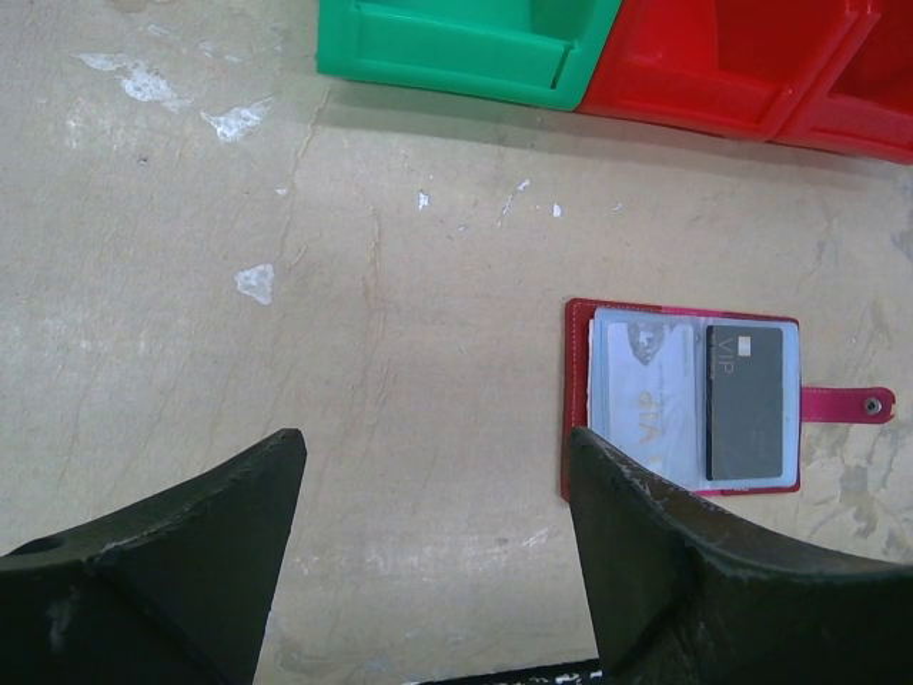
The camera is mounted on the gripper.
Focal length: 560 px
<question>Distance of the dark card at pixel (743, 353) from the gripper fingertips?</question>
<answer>Around 23.3 cm to the dark card at pixel (743, 353).</answer>
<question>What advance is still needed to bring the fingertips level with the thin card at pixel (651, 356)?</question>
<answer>Around 11.0 cm forward.</answer>
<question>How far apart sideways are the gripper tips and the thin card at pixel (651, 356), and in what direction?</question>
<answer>10.7 cm to the right, more or less.</answer>
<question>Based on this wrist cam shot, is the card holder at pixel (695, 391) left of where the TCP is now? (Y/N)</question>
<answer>N.</answer>
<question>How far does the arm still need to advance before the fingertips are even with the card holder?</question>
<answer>10.2 cm ahead.</answer>
